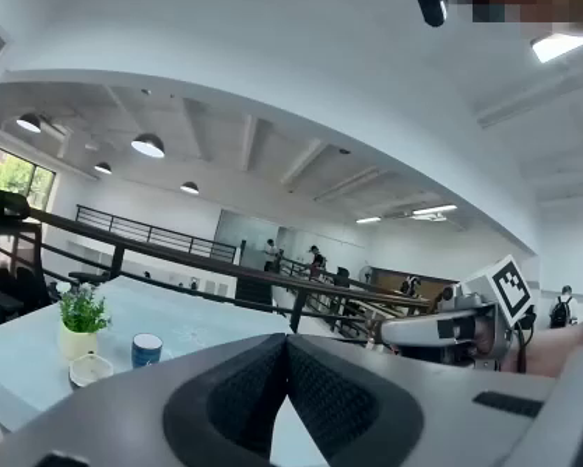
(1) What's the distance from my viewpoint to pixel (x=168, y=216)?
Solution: It's 239.6 in away.
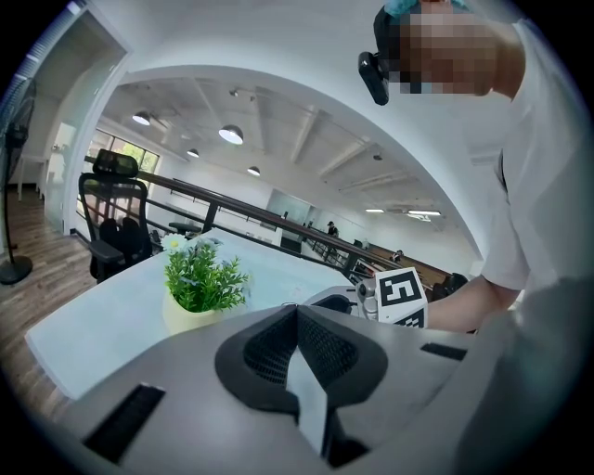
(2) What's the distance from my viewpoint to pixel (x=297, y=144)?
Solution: It's 176.2 in away.
